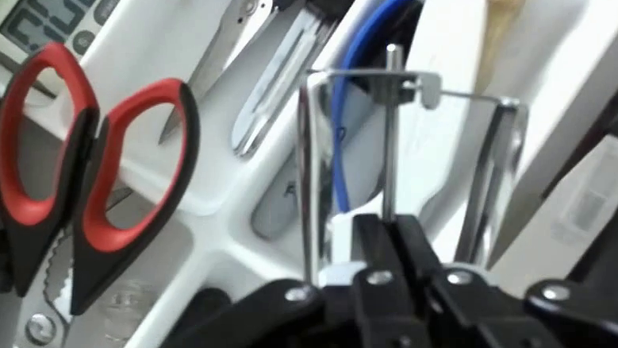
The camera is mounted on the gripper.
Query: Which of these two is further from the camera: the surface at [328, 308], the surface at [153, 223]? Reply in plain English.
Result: The surface at [153, 223] is the more distant one.
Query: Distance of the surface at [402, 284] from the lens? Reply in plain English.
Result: Somewhere near 12.7cm.
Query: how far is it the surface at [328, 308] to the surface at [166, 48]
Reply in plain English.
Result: The distance is about 21.7cm.
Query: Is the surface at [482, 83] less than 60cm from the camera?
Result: Yes.
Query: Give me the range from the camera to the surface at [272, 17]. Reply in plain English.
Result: 29.5cm, roughly.
